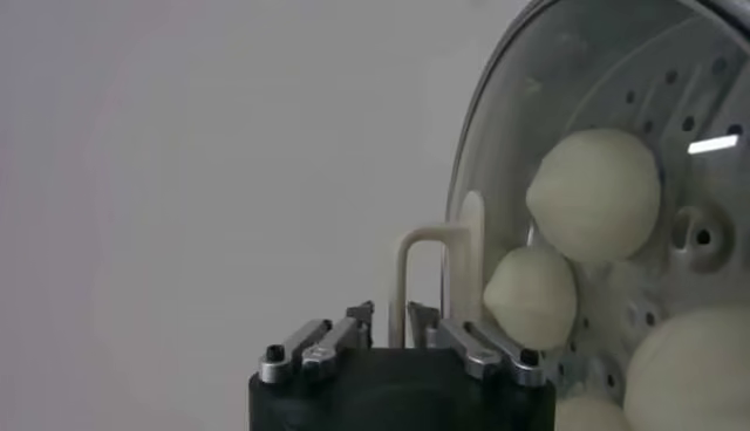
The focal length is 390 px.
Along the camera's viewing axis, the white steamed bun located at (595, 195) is 18.9 centimetres out.
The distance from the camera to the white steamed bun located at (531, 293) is 25.7 centimetres.
